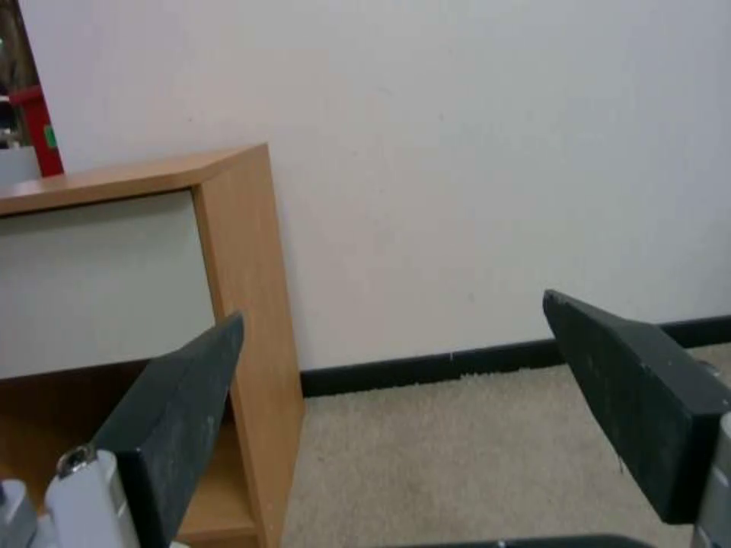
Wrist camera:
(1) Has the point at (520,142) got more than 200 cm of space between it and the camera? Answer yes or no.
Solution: No.
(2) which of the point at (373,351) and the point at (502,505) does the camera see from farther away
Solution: The point at (373,351).
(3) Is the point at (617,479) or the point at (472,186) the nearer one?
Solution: The point at (617,479).
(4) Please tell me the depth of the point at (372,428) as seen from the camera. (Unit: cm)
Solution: 78 cm.
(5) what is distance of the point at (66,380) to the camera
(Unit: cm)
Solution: 65 cm.
